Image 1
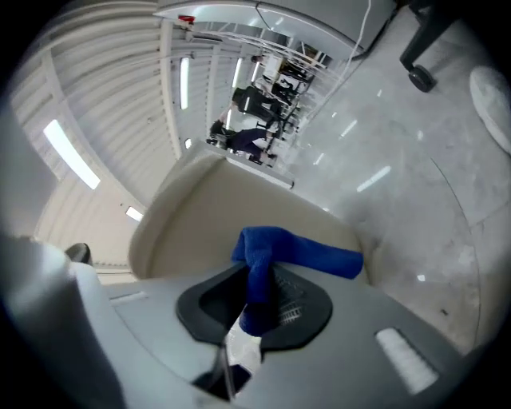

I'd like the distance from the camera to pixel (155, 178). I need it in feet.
9.3 ft
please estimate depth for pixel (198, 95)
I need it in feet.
9.1 ft
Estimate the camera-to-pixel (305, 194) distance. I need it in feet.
2.1 ft
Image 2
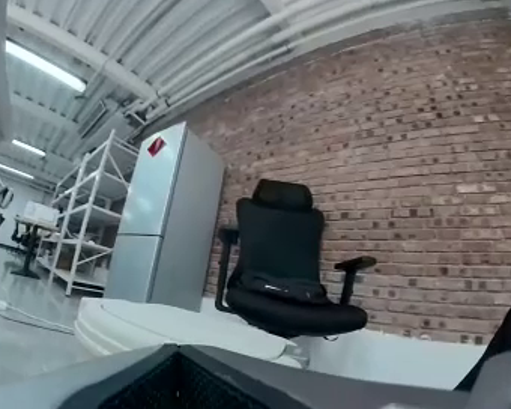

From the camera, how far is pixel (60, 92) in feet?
8.4 ft
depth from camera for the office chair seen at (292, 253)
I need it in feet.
4.0 ft
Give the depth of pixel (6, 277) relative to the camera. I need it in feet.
4.3 ft
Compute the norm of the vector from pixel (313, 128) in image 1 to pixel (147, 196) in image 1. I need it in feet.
13.3 ft
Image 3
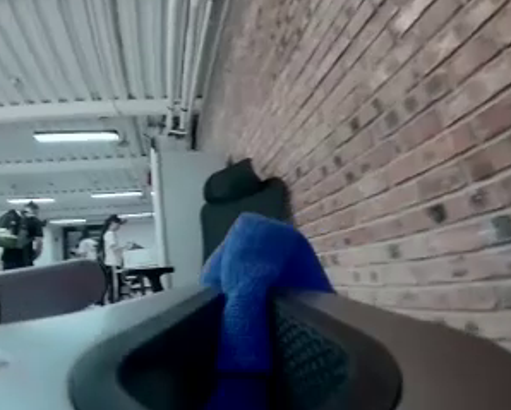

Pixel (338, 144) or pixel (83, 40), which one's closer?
pixel (338, 144)
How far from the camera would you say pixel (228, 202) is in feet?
4.2 ft
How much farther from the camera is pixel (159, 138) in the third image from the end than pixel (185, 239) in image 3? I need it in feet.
2.2 ft
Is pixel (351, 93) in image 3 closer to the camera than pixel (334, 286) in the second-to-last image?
yes
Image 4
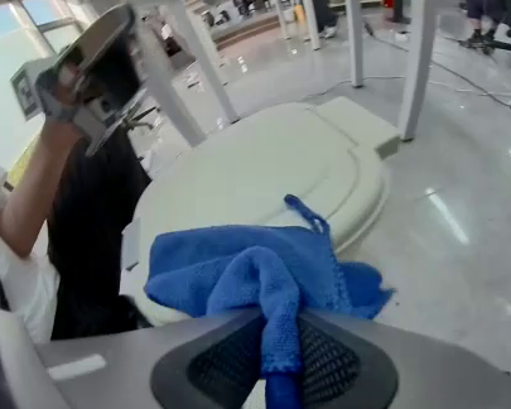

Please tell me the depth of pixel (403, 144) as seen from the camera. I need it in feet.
1.9 ft
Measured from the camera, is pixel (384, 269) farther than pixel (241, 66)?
no
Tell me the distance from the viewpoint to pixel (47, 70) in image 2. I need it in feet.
5.8 ft
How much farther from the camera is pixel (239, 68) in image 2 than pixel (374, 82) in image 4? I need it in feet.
4.4 ft
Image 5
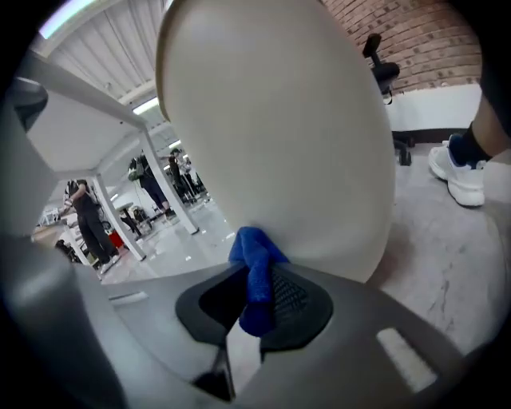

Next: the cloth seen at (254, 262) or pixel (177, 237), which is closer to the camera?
the cloth seen at (254, 262)
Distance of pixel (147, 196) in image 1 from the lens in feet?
9.0 ft
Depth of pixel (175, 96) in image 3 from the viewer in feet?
8.7 ft
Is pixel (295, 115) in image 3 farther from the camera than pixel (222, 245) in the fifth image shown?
yes
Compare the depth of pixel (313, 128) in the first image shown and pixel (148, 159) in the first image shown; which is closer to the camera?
pixel (313, 128) in the first image shown
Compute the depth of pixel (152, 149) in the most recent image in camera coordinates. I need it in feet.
1.6 ft
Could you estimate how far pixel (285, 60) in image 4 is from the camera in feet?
4.7 ft
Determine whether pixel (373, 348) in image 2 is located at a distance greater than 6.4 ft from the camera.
no
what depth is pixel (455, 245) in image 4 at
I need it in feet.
1.1 ft
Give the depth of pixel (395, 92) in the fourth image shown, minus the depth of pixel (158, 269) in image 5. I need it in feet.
1.1 ft
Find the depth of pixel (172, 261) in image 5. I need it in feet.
1.4 ft
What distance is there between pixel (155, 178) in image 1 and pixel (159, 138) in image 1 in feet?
3.7 ft
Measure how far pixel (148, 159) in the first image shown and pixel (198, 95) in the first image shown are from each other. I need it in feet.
8.0 ft
